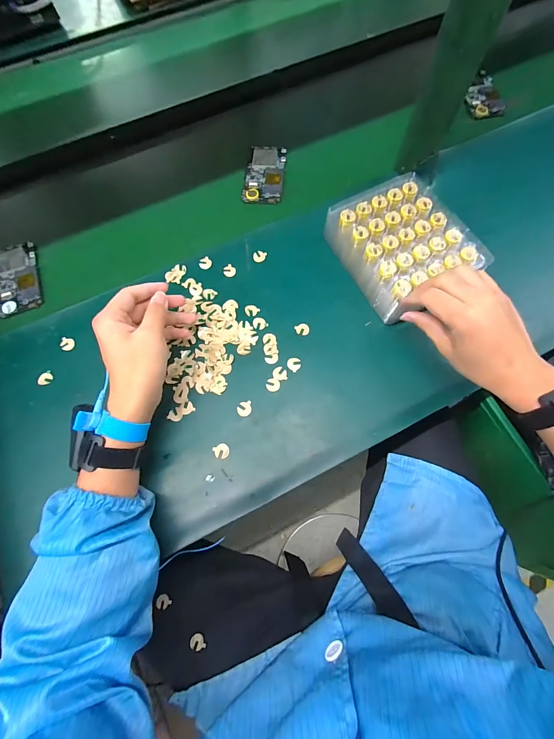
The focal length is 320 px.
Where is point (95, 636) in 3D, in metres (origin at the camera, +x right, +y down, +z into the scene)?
(-0.165, 0.242, 0.294)

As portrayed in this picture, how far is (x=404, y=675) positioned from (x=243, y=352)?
0.35 meters

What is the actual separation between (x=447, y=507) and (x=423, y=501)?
0.03m

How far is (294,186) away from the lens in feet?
1.76

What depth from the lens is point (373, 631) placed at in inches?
12.69

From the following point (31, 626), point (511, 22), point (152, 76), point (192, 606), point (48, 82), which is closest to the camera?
point (31, 626)

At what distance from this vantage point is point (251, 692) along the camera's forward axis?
298mm

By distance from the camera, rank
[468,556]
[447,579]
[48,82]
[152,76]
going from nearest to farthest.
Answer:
[447,579] < [468,556] < [48,82] < [152,76]

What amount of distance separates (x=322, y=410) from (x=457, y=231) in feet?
0.95

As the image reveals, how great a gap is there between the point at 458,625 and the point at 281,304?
0.44 metres

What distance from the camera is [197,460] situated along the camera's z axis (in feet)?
1.30

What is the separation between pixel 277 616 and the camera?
19.53 inches

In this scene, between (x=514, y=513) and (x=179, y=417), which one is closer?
(x=179, y=417)

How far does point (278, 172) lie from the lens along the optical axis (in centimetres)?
54.7

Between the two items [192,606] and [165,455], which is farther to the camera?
[192,606]

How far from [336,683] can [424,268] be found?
0.43m

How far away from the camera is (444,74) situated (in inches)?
15.01

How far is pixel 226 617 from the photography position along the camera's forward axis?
501 mm

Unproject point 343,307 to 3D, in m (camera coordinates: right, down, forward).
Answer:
(0.093, -0.087, 0.453)

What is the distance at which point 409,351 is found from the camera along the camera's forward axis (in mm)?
422

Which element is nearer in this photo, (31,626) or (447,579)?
(31,626)

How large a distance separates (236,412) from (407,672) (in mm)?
285

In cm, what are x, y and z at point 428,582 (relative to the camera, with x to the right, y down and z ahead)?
(19.3, 27.1, 41.1)
